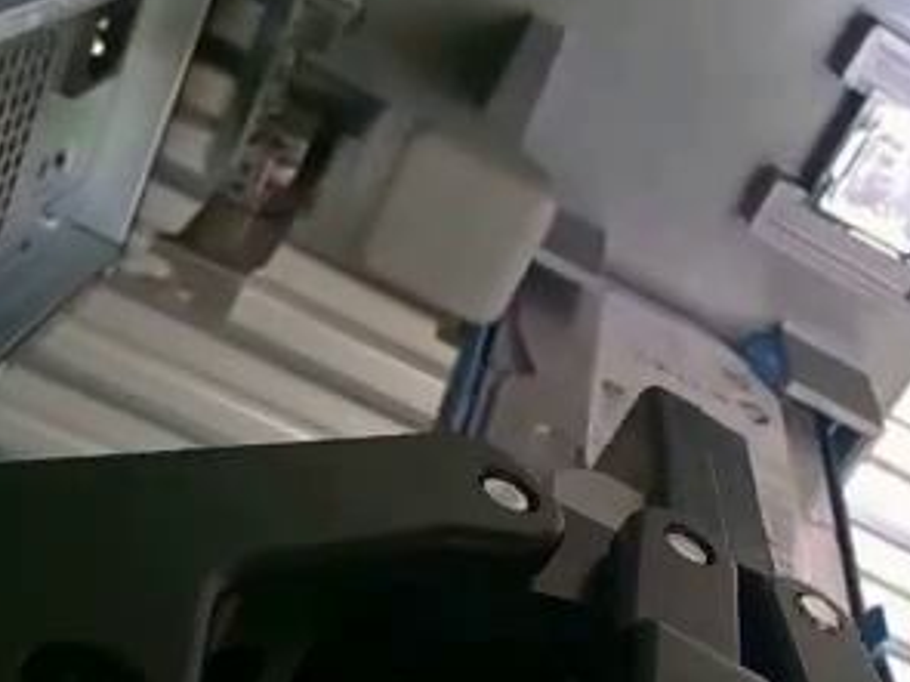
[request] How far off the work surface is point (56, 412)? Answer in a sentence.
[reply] Measured up from the work surface, point (56, 412) is at 0.0cm.
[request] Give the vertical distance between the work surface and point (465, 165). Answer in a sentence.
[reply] Relative to the work surface, the height of point (465, 165) is 14.3cm.
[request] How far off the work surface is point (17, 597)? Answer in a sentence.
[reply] Relative to the work surface, the height of point (17, 597) is 29.3cm.
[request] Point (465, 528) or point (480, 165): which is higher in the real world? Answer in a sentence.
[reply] Of point (465, 528) and point (480, 165), point (465, 528) is higher.
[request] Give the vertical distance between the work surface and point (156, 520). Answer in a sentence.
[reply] Measured up from the work surface, point (156, 520) is at 28.0cm.
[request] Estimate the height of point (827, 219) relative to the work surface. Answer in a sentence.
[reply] Measured up from the work surface, point (827, 219) is at 1.8cm.
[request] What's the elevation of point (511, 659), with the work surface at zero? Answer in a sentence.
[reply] Point (511, 659) is 26.5cm above the work surface.
